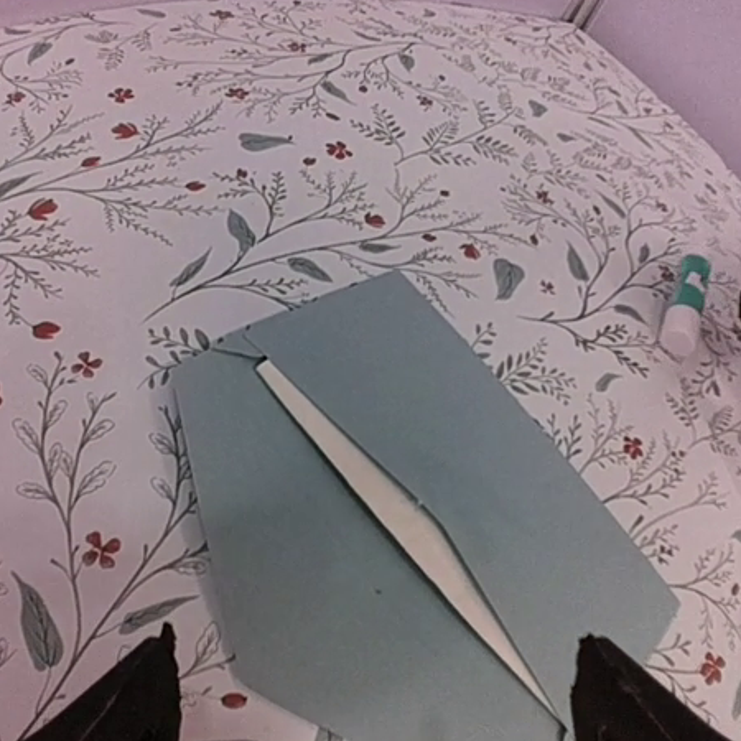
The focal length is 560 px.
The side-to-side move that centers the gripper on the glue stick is 7 in right.
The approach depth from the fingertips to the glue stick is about 9 in.
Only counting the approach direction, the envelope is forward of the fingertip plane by 4 in.
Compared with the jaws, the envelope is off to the right.
